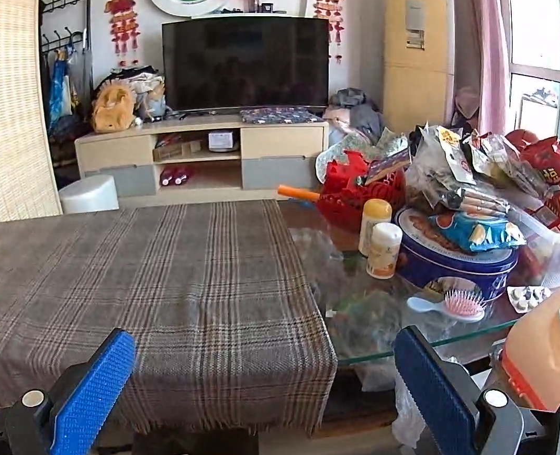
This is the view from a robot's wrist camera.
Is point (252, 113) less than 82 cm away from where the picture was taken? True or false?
false
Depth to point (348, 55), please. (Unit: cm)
203.1 cm
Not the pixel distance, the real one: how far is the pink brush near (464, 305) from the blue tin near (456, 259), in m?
0.071 m
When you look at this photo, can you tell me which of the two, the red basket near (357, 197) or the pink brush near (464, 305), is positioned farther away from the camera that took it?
the red basket
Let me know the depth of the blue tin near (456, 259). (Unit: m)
0.446 m
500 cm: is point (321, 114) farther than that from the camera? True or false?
false
